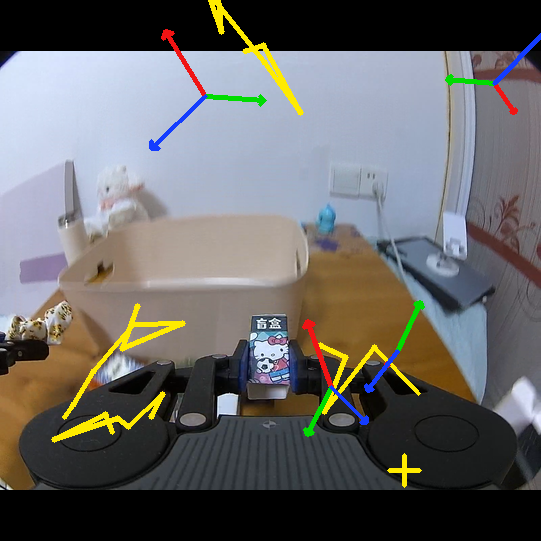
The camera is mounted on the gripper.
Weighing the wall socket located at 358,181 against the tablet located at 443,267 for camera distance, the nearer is the tablet.
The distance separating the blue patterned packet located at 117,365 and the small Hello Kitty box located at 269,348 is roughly 8.7 inches.
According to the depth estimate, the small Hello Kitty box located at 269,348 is 5.1 inches from the camera.
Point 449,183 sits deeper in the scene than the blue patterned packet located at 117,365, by 14.3 inches.
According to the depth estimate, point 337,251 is 21.4 inches from the camera.
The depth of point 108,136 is 21.0 inches.
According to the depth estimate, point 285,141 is 23.0 inches from the camera.
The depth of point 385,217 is 27.5 inches.
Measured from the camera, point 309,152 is 23.6 inches away.
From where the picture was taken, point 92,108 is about 18.5 inches away.
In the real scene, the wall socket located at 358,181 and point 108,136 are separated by 29.5 inches, point to point.
